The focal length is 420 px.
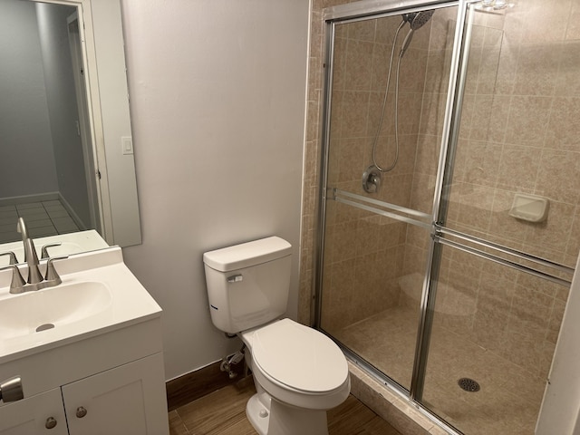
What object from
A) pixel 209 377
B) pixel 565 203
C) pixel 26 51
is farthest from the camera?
pixel 209 377

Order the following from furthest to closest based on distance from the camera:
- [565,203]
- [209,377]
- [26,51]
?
1. [209,377]
2. [565,203]
3. [26,51]

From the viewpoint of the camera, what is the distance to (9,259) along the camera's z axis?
155 centimetres

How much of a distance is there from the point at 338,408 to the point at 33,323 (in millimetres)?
1437

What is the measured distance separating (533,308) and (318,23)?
5.49ft

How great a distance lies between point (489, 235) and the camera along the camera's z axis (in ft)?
5.66

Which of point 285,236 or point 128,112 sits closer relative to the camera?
point 128,112

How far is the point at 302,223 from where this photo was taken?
234 centimetres

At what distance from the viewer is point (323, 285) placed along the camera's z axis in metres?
2.50

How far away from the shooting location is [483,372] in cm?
214

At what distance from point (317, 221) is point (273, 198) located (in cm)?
35

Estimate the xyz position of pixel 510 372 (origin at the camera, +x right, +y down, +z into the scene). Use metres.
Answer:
(1.09, 0.76, 2.09)

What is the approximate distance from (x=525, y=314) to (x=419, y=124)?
1.05 m

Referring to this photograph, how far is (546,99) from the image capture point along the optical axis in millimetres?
1653

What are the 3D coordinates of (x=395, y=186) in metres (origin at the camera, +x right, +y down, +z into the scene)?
(0.54, -0.16, 2.16)

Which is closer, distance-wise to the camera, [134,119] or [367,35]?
[134,119]

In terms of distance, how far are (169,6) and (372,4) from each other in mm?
878

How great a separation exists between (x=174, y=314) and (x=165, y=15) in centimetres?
129

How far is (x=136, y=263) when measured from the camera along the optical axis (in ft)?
6.01

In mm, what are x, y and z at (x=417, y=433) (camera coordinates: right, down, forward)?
(574, 974, 1913)

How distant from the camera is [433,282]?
190 centimetres

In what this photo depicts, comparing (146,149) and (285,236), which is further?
(285,236)

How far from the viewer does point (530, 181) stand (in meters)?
1.77
